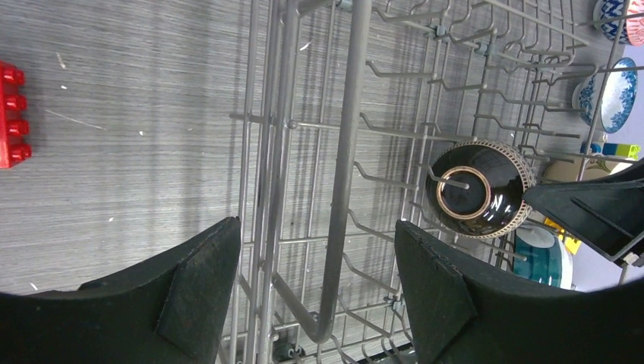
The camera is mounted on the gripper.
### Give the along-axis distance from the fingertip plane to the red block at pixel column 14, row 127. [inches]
2.9 inches

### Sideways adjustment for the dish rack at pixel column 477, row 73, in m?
right 0.208 meters

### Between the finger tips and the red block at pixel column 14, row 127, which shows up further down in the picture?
the finger tips

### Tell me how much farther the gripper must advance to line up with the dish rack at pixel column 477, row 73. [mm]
305 millimeters

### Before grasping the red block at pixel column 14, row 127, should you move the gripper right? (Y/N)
N

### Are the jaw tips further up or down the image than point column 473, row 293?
up

